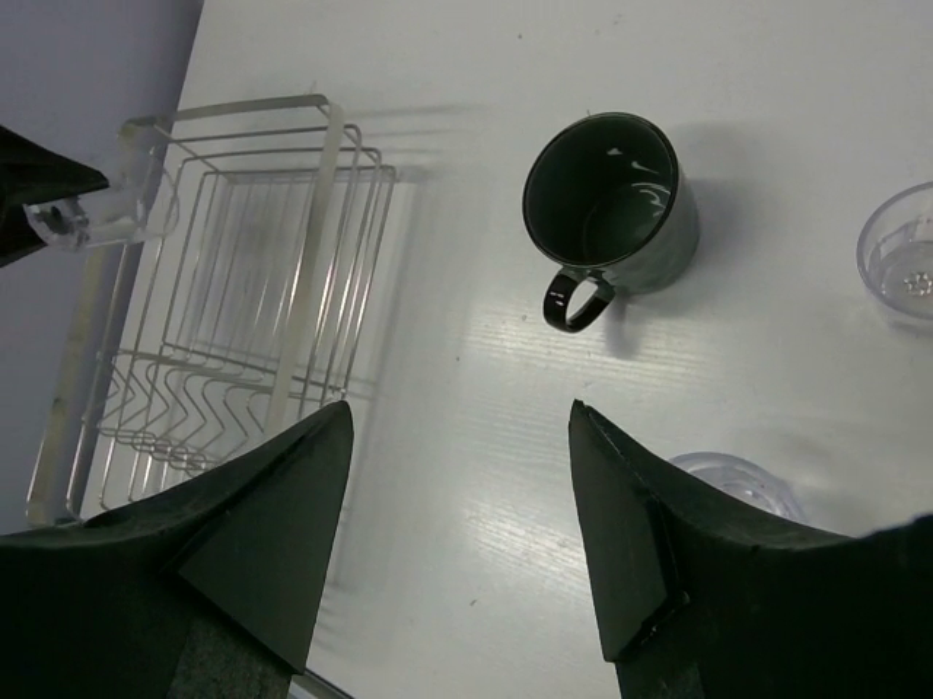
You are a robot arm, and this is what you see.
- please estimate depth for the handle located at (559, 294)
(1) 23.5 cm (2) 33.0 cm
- 2
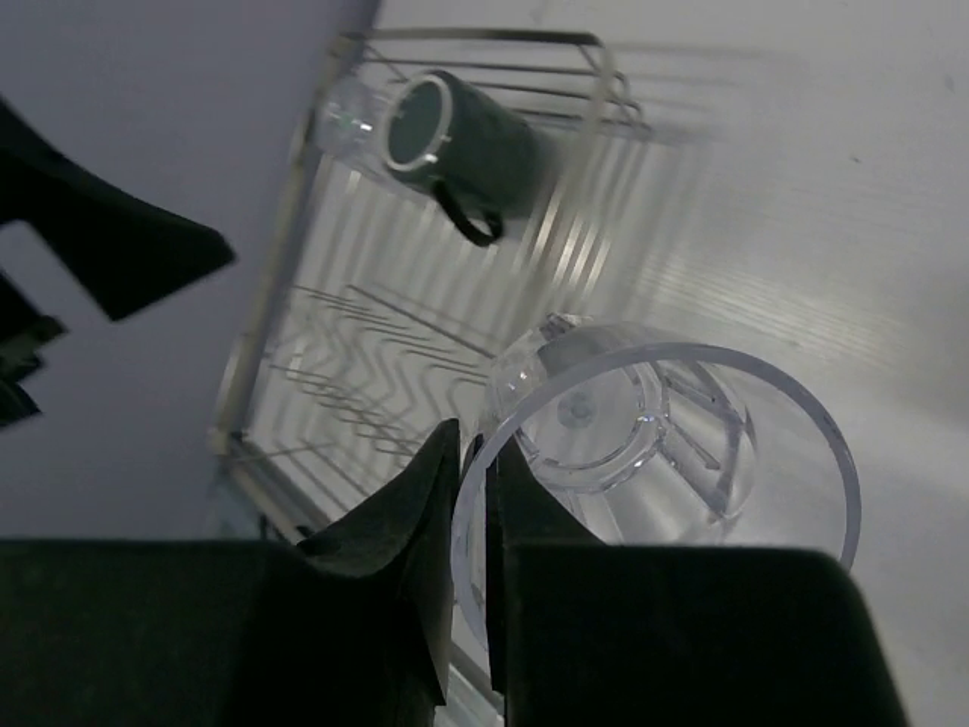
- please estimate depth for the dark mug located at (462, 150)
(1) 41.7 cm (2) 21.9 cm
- 1
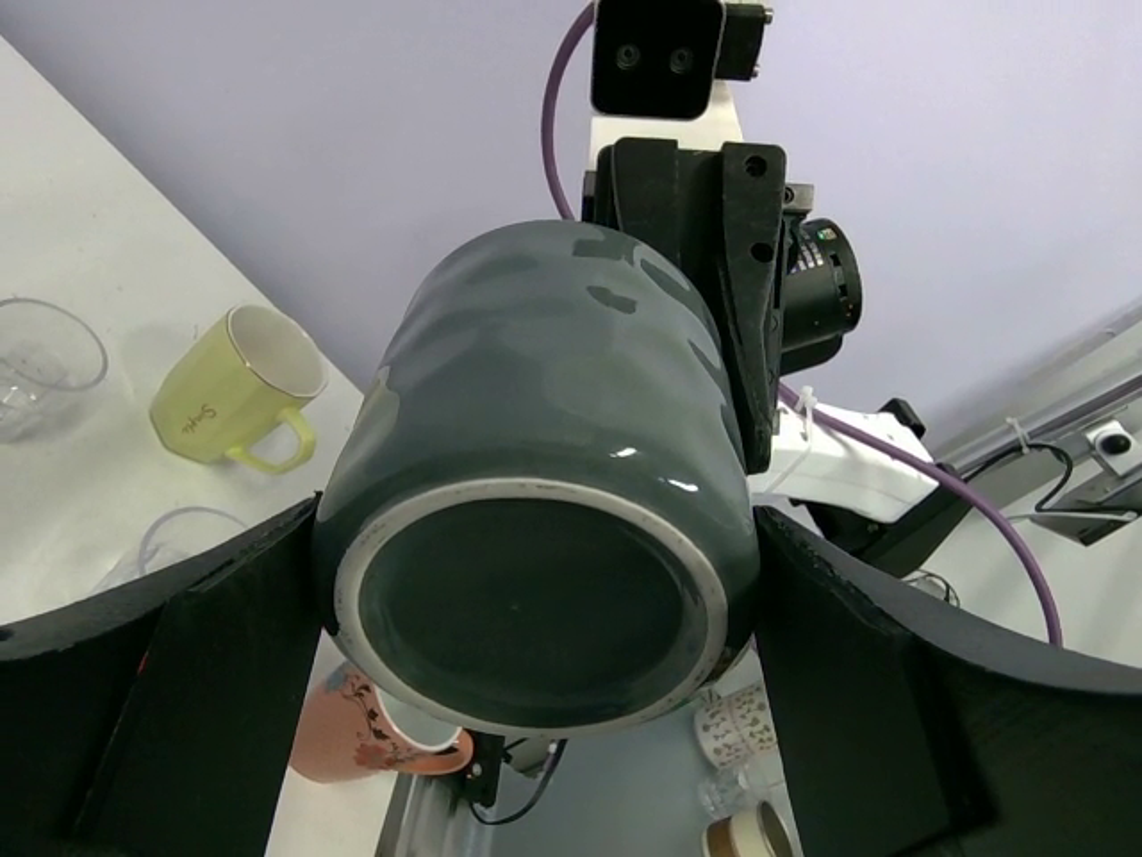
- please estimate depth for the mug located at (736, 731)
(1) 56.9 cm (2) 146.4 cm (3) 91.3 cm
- 3
